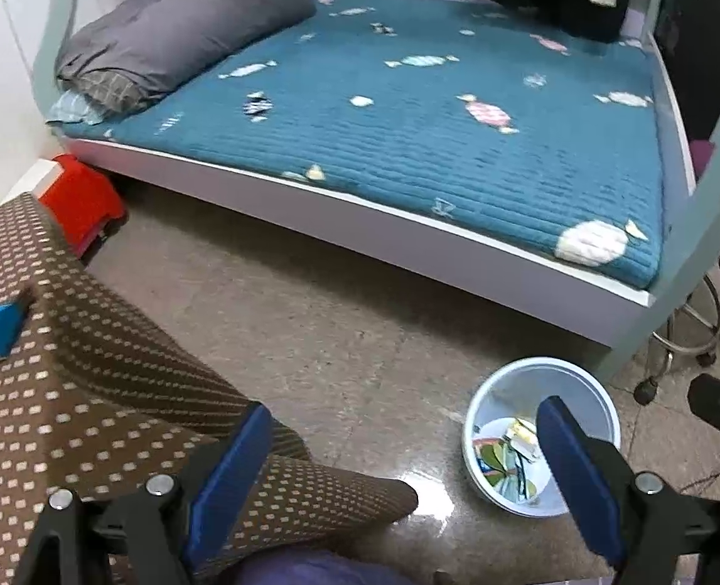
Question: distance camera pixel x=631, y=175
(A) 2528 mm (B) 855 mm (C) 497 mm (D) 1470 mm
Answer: (C) 497 mm

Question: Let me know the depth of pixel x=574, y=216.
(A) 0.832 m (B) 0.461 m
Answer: (B) 0.461 m

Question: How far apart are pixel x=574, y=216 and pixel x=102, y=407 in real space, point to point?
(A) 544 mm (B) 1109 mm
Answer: (A) 544 mm

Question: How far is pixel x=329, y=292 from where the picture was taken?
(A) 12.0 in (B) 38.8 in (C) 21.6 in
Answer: (B) 38.8 in

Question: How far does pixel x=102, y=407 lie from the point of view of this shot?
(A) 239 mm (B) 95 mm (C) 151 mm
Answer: (C) 151 mm

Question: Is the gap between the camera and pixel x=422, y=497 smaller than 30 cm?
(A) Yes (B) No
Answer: (B) No

